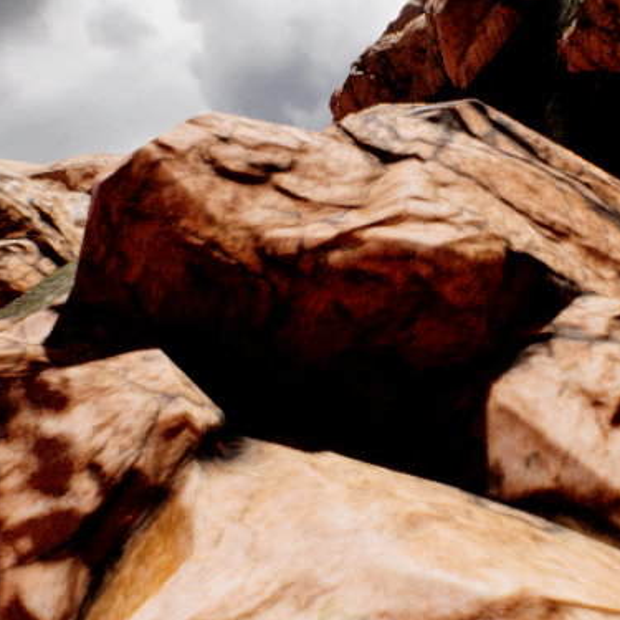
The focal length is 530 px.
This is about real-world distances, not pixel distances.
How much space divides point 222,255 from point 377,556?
472 centimetres

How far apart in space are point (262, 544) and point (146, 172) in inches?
215

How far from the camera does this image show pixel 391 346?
23.1 feet

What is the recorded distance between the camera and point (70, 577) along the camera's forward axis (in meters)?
5.08

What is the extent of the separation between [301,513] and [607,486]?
2922 millimetres

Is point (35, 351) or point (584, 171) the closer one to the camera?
point (35, 351)

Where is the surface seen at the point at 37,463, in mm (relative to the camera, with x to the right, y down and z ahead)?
(-2680, 1484, 5870)

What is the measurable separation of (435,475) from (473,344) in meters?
1.66

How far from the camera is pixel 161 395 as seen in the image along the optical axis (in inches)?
239

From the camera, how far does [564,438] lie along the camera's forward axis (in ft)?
17.9

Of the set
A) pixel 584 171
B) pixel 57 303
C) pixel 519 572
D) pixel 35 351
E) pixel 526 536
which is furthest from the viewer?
pixel 584 171

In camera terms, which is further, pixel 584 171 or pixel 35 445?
pixel 584 171

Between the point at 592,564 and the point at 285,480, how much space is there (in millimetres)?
2932

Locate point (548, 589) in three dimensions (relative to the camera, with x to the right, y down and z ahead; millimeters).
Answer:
(1455, 1669, 3260)

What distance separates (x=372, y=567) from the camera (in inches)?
149

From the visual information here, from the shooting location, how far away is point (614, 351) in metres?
6.06

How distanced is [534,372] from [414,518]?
2.80m

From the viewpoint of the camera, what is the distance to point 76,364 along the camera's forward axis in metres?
7.10

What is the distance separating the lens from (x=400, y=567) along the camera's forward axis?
371 centimetres

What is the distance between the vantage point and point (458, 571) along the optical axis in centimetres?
351

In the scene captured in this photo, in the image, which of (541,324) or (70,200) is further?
(70,200)

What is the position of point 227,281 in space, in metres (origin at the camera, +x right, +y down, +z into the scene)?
(-1.09, -0.43, 7.39)

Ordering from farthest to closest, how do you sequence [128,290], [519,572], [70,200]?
[70,200], [128,290], [519,572]
